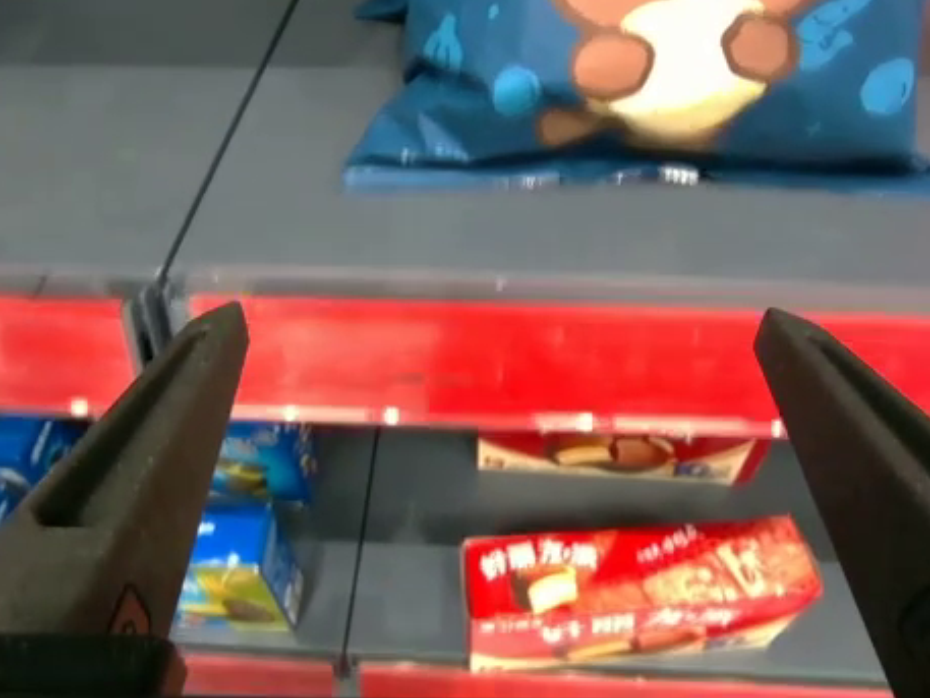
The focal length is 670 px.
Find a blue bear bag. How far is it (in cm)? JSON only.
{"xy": [587, 82], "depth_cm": 20.1}
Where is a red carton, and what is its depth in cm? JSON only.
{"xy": [580, 595], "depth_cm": 45.6}
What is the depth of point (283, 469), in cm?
56.7
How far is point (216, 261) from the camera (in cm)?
21.5
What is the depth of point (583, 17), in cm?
19.4
